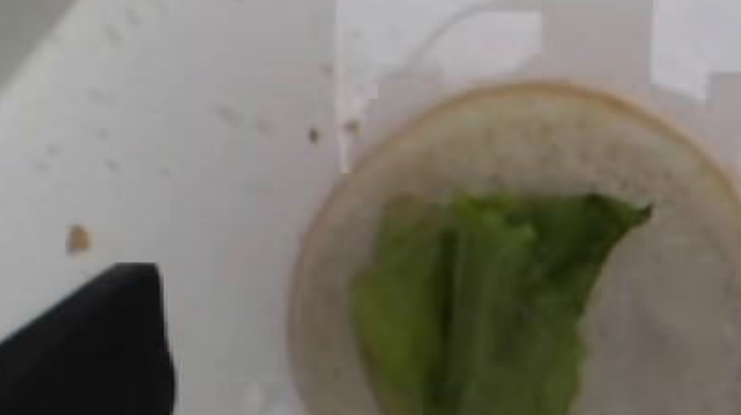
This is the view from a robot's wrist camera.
- Left or right: where is the bun @ (687, 319) relative to the jaws?
[A] left [B] right
- [B]
- How far off is the leaf @ (479, 361) from the fingertips in each gripper direction?
[A] 0.1 cm to the left, 2.6 cm up and 2.7 cm forward [B] 0.1 cm to the left, 2.6 cm down and 2.7 cm forward
- [B]
- camera to the bun @ (687, 319) distance pls
[A] 64.9 cm [B] 33.5 cm [C] 17.3 cm
- [C]
